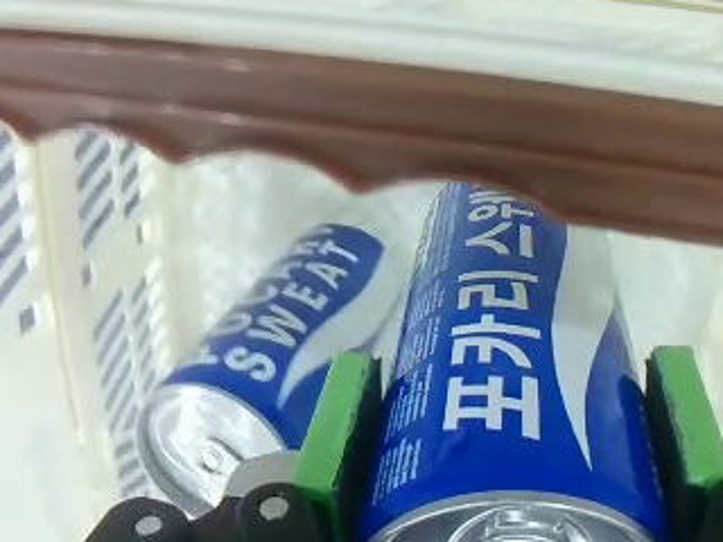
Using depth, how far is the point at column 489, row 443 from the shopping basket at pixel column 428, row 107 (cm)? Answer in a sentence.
The shopping basket at pixel column 428, row 107 lies at a distance from the point at column 489, row 443 of about 4.7 cm.
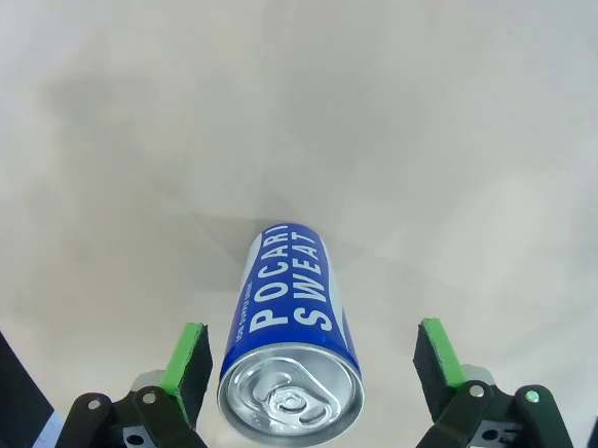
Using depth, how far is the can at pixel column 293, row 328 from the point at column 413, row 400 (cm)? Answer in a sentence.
The point at column 413, row 400 lies at a distance from the can at pixel column 293, row 328 of about 23.1 cm.
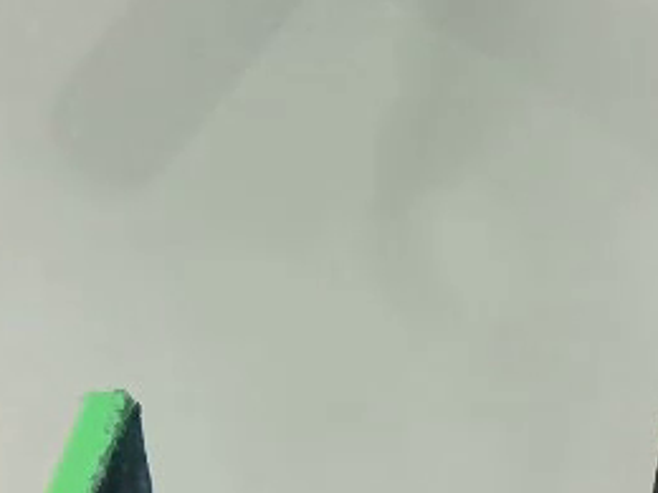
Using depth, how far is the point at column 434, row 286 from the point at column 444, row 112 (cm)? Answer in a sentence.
The point at column 444, row 112 lies at a distance from the point at column 434, row 286 of about 7.5 cm.
